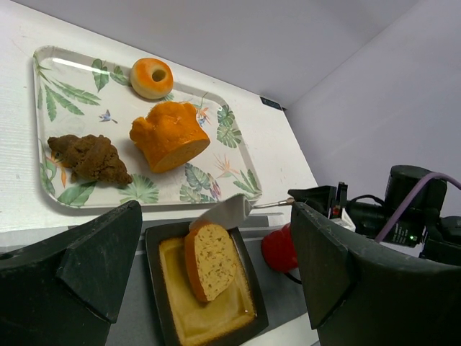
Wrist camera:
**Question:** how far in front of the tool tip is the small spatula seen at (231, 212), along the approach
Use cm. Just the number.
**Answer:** 17.4

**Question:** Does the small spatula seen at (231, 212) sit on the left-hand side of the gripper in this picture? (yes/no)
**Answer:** No

